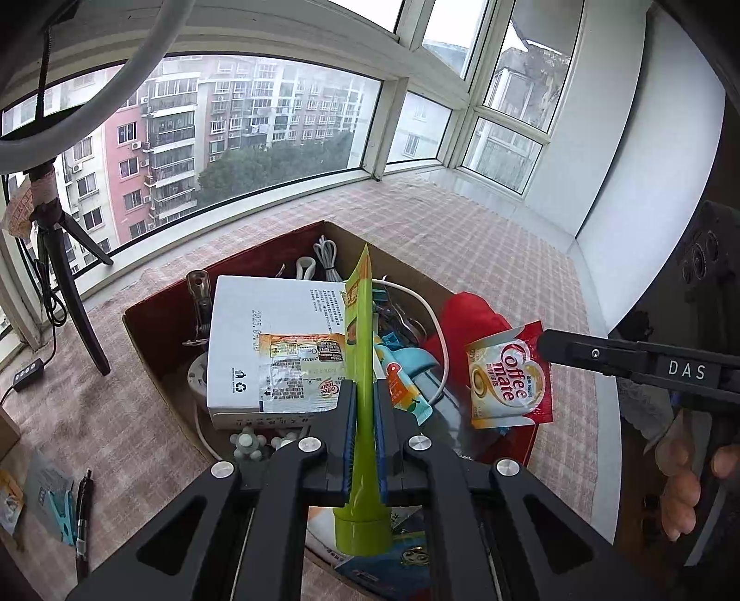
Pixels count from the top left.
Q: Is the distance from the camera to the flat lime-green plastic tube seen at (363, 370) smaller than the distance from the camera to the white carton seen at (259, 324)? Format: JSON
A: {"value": true}
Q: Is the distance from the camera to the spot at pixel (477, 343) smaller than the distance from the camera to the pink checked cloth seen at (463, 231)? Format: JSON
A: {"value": true}
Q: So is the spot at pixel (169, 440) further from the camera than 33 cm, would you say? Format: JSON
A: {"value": false}
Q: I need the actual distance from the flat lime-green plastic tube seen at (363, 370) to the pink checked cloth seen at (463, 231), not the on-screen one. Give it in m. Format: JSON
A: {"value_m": 0.615}
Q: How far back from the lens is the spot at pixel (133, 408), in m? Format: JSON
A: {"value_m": 0.192}
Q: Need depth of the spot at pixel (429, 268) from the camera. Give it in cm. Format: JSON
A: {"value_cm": 47.2}
